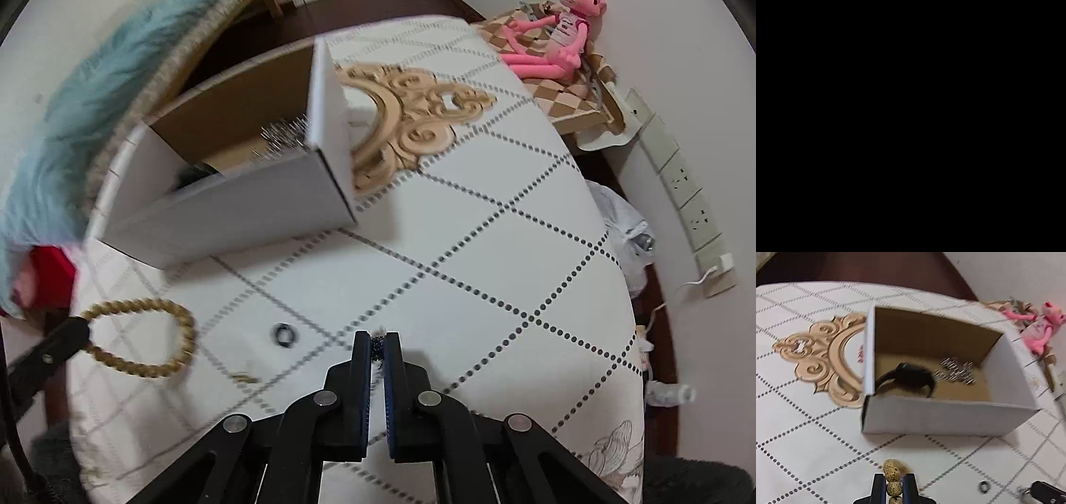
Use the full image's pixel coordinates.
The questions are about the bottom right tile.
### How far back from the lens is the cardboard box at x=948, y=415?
approximately 192 millimetres

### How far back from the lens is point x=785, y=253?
approximately 1400 millimetres

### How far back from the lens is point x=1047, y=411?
approximately 316 millimetres

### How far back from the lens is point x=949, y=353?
approximately 296 millimetres

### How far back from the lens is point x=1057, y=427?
approximately 302 millimetres

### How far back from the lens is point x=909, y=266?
approximately 1606 millimetres

